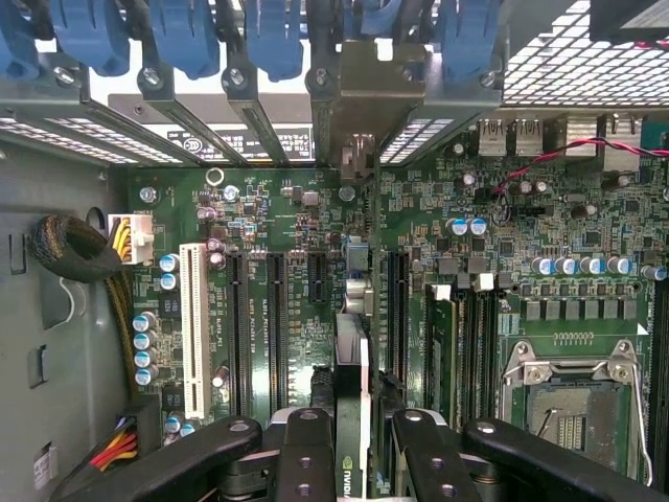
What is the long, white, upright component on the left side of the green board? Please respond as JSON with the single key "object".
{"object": "expansion slot"}
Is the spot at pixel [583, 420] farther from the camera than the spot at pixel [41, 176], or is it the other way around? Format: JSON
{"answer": "spot at pixel [583, 420]"}
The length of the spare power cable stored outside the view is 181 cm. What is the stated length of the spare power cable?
181 cm
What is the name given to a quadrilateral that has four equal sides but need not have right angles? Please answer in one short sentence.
Such a quadrilateral is called a rhombus.
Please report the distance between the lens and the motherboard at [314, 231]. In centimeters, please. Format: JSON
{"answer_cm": 21.0}
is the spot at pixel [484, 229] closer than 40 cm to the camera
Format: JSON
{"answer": true}
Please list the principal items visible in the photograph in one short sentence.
The view includes a circuit board, a graphics card, a black gripper, bundled cables, blue plastic clips and a metal case.
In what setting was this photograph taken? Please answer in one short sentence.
The photograph shows the interior of an open metal computer case.
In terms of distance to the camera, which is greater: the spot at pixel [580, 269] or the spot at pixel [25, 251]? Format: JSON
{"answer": "spot at pixel [580, 269]"}
